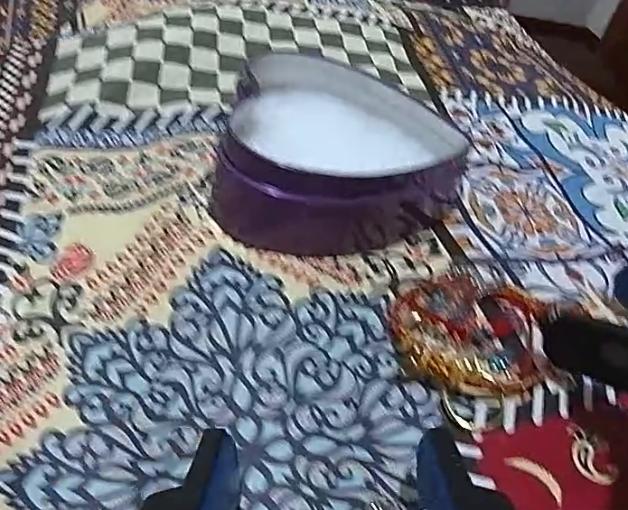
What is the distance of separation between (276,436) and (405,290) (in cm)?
7.4

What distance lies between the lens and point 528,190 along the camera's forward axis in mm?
258

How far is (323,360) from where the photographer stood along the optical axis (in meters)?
0.159

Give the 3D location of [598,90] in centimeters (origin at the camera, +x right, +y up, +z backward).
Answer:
(99.7, 60.3, -172.4)

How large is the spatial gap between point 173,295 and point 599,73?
213.2 centimetres

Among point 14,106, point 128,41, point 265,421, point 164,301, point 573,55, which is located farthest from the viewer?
point 573,55

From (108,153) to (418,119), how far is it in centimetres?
13.3

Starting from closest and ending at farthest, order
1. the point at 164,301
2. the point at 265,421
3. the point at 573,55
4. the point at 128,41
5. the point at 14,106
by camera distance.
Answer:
1. the point at 265,421
2. the point at 164,301
3. the point at 14,106
4. the point at 128,41
5. the point at 573,55

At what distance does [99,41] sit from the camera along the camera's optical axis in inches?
10.25

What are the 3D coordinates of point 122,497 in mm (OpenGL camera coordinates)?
(-51, -63, -130)

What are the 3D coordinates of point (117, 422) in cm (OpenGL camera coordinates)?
(-5.6, -4.7, -14.5)

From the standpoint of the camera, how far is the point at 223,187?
18.4cm

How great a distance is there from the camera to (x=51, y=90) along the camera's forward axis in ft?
0.788

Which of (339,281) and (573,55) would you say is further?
(573,55)

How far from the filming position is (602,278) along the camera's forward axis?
208 mm

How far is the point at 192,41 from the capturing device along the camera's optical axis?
0.273 meters

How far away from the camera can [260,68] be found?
22.8 centimetres

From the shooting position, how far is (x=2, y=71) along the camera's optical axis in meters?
0.246

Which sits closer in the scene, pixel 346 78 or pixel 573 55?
pixel 346 78

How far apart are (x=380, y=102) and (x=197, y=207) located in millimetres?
95

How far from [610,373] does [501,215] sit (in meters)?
0.119

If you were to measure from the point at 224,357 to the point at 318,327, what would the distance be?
0.100ft

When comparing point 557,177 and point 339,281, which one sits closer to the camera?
point 339,281
